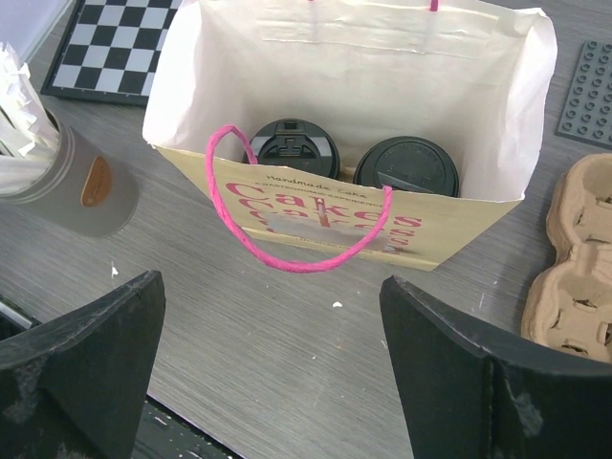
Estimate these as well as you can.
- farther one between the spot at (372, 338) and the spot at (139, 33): The spot at (139, 33)
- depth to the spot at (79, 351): 8 centimeters
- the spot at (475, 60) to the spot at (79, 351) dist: 29 centimeters
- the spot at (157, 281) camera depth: 14 centimeters
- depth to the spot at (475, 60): 28 centimeters
